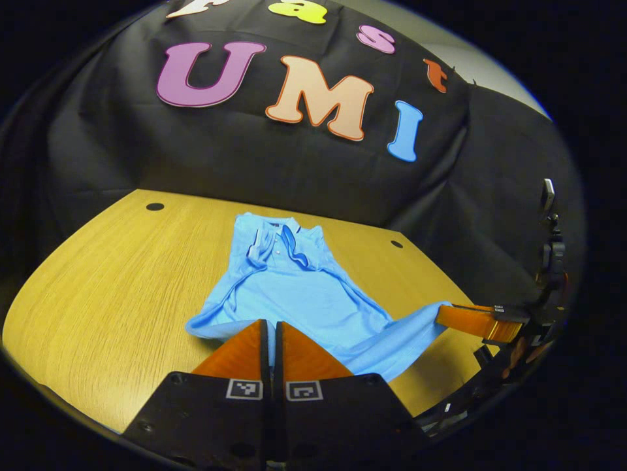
Pick the farther one: the point at <439, 244> or the black cloth wall located at <276, 163>.
the point at <439, 244>
From the camera, how far is the wooden table located at <119, 295>?
about 0.199 meters
At what distance from the camera does the point at <386, 324> appear?
about 0.344 meters
Say which is nearer to the lens: the point at <245, 161> or the light blue polo shirt located at <292, 295>.
the light blue polo shirt located at <292, 295>
